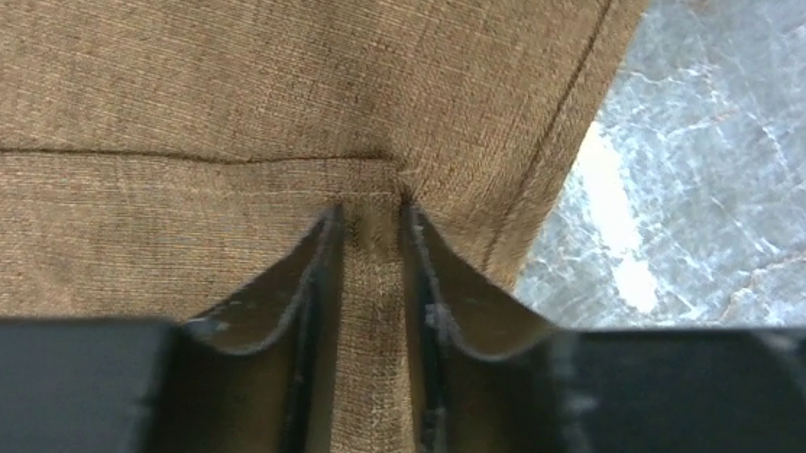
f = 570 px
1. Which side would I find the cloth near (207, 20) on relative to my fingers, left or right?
left
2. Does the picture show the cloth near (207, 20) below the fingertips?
no
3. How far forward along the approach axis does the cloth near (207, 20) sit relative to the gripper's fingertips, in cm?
around 3.6 centimeters
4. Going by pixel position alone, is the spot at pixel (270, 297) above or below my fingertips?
below
